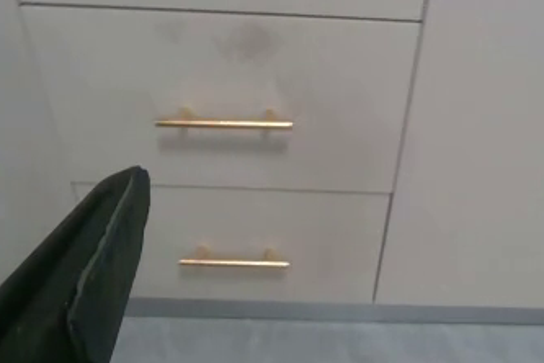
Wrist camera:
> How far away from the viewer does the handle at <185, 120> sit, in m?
About 0.625m
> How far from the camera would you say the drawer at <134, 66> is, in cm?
About 58.0cm
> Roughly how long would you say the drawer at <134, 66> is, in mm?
About 403mm
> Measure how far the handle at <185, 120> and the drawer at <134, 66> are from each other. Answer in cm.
About 8.2cm
